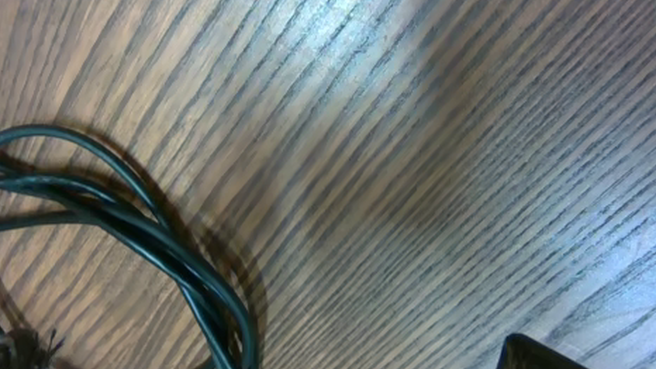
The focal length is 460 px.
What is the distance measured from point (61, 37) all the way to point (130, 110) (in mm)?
32

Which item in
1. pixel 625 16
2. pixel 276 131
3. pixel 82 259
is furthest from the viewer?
pixel 82 259

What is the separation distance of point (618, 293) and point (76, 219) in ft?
0.567

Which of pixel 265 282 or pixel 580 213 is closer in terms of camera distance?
pixel 580 213

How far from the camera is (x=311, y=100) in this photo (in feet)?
0.434

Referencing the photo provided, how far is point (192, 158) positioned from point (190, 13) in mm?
44

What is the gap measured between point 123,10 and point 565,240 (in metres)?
0.144

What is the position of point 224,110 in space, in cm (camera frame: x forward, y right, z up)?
(13.8, -3.2, 2.3)

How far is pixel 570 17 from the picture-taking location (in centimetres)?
11.6

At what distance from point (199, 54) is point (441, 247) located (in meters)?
0.092

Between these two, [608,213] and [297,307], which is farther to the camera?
[297,307]

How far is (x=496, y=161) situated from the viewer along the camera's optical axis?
0.425 feet

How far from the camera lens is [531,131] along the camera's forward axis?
0.412 feet

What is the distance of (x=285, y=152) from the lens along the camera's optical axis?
0.456 ft

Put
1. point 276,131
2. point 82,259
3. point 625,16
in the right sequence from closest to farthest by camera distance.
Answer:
1. point 625,16
2. point 276,131
3. point 82,259

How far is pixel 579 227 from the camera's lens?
13.2cm

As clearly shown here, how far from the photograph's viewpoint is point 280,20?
0.126 meters

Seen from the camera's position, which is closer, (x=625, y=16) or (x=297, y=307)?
(x=625, y=16)

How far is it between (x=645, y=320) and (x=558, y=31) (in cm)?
8.5

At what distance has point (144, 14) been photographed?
0.132m

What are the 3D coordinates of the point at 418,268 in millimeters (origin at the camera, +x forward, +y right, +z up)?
(144, 27, -26)

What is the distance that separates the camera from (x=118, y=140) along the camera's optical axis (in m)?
0.147

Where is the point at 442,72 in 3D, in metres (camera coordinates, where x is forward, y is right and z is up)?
(0.124, 0.030, 0.029)
